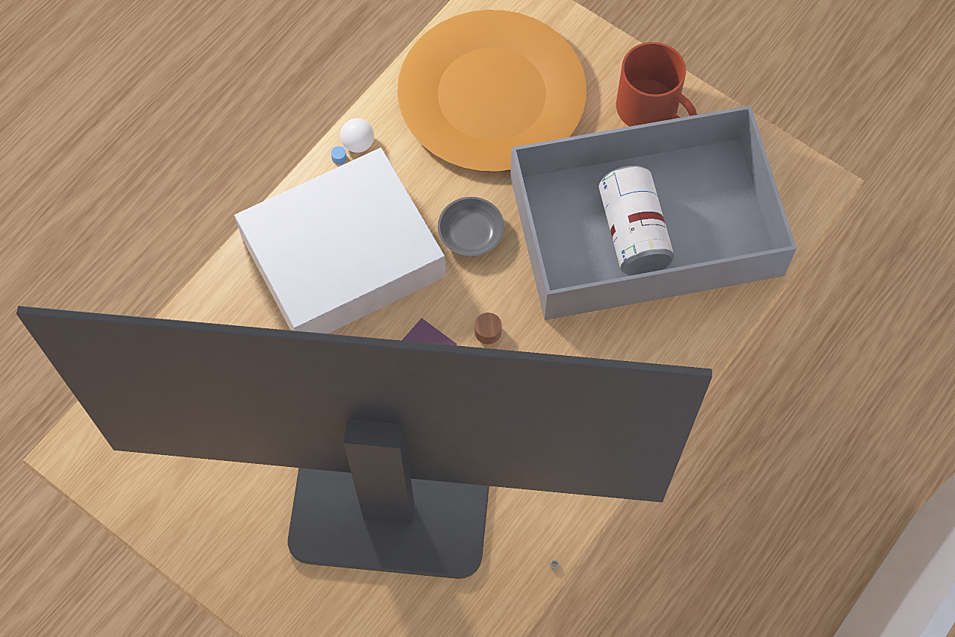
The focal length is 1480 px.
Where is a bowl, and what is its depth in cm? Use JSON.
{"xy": [471, 226], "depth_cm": 182.5}
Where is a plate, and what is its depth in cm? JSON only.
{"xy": [490, 87], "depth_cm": 190.5}
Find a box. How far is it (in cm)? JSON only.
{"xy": [342, 245], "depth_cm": 175.4}
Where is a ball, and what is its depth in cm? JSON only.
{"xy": [357, 135], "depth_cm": 183.5}
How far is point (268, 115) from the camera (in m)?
2.860
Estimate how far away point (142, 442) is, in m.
1.573
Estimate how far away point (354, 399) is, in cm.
138.3
